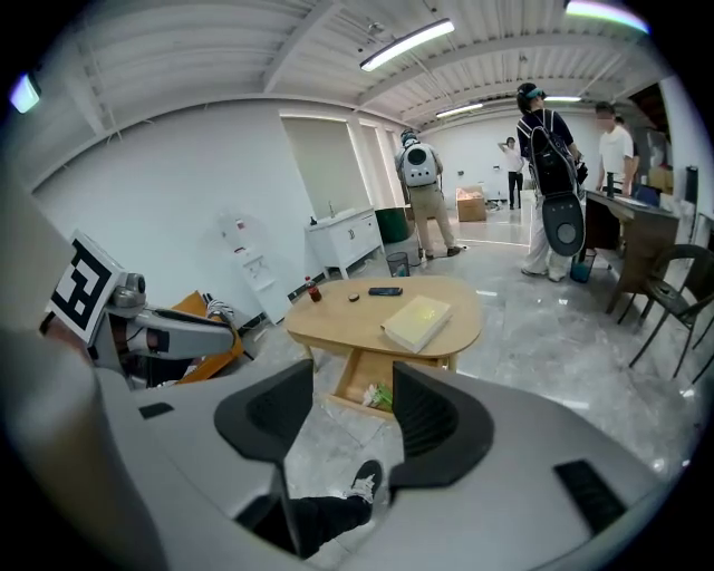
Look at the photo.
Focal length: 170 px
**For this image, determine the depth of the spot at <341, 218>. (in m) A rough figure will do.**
2.0 m

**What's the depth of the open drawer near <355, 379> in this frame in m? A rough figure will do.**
0.6 m

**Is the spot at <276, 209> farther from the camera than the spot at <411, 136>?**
yes

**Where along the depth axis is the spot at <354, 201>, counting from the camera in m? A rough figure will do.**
3.0 m

